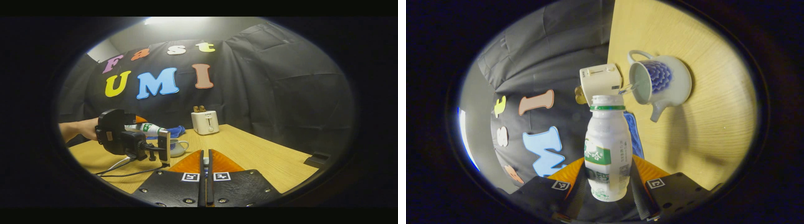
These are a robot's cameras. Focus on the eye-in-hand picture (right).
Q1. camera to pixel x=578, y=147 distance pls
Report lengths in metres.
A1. about 0.498 m

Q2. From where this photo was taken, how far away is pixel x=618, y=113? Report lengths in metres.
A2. about 0.103 m

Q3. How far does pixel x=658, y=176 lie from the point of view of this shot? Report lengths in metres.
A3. about 0.072 m

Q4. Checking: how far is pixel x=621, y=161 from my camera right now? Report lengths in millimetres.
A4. about 94 mm

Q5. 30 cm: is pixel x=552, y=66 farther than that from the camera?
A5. yes

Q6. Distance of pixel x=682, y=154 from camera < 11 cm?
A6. no

